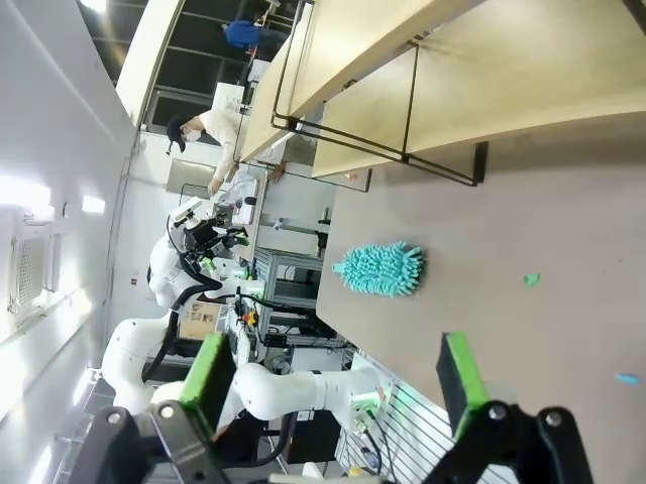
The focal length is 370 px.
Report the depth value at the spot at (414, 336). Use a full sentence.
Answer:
Relative to the camera, the spot at (414, 336) sits at a depth of 0.680m.
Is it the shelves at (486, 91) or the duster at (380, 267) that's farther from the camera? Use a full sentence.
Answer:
Of the shelves at (486, 91) and the duster at (380, 267), the one sitting further away is the duster.
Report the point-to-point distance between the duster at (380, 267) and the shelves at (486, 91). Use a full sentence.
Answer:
The shelves at (486, 91) lie at a distance from the duster at (380, 267) of about 0.450m.
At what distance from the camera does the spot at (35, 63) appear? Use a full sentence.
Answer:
As far as I can tell, the spot at (35, 63) is 1.551m from the camera.
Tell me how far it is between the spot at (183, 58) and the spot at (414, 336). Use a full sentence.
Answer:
A straight line from the spot at (183, 58) to the spot at (414, 336) would be 4.334m long.
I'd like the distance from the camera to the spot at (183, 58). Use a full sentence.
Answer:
As far as I can tell, the spot at (183, 58) is 3.736m from the camera.
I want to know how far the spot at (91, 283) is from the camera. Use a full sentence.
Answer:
Seen from the camera, the spot at (91, 283) lies at a depth of 3.325m.
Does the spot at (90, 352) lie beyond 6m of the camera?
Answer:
Nope.
